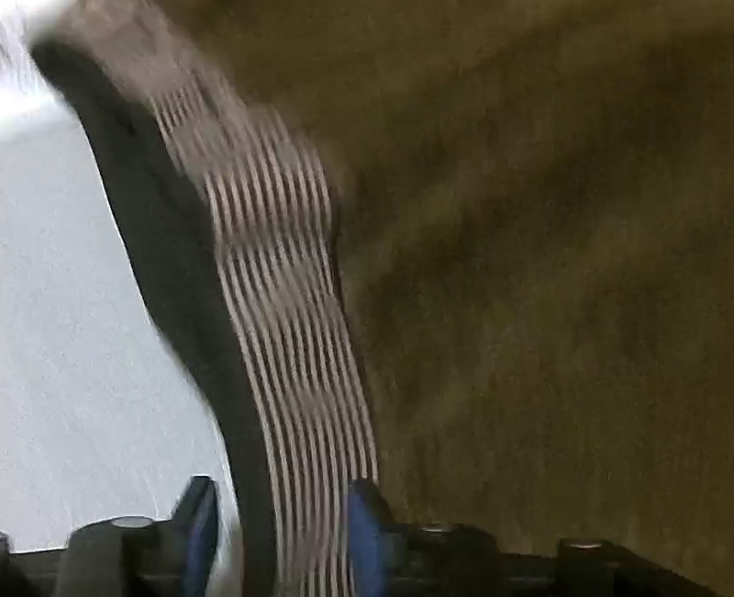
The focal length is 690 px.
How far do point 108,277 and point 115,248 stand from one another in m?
0.012

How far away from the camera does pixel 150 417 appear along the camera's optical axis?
21.8cm

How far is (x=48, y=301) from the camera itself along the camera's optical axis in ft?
0.768

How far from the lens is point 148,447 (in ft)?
0.701

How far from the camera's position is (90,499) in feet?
0.675

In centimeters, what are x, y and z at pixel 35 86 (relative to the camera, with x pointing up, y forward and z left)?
(10.0, 27.8, 15.0)

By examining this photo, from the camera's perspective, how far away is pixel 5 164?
260 millimetres

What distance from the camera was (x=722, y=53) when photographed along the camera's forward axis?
249 millimetres

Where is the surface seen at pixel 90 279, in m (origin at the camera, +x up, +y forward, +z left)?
(0.008, 0.238, 0.102)

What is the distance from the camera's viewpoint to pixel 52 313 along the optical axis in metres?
0.232

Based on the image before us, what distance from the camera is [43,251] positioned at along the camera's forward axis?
24.3 centimetres

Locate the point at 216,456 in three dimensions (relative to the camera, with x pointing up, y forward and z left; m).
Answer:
(-0.051, 0.213, 0.048)

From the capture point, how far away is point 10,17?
301 millimetres
